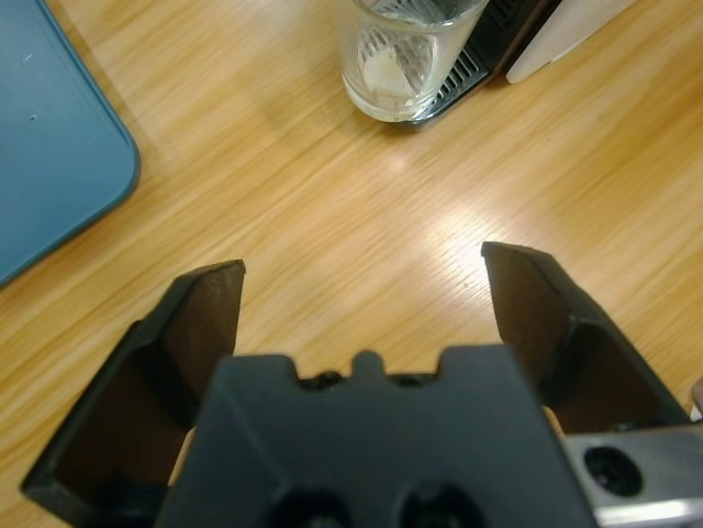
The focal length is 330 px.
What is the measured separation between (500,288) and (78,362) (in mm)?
268

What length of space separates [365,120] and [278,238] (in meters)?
0.104

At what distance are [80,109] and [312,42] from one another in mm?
166

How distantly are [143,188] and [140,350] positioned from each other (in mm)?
198

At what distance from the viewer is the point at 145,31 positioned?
0.730 ft

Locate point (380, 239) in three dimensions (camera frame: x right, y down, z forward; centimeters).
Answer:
(1.5, -3.3, 23.3)

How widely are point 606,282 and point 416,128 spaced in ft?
0.591

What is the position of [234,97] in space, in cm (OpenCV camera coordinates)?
(-8.7, -13.0, 22.6)

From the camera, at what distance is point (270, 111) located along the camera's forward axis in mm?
228

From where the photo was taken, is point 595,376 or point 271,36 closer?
point 595,376

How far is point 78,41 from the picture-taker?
21.9 centimetres

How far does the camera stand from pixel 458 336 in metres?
0.236

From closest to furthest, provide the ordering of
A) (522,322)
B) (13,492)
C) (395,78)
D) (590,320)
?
(590,320) < (522,322) < (395,78) < (13,492)

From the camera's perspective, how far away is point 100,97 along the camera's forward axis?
21.3cm

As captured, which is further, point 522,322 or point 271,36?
point 271,36

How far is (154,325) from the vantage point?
77mm

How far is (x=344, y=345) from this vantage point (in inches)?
9.10

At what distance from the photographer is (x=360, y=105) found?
20.8 centimetres

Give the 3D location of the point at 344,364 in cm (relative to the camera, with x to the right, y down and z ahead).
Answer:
(-1.0, 5.6, 23.1)

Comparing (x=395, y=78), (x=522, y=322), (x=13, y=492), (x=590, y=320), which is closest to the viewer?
(x=590, y=320)

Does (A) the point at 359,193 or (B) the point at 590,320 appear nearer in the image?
(B) the point at 590,320

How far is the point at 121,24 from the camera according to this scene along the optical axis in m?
0.221

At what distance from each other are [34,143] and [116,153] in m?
0.059
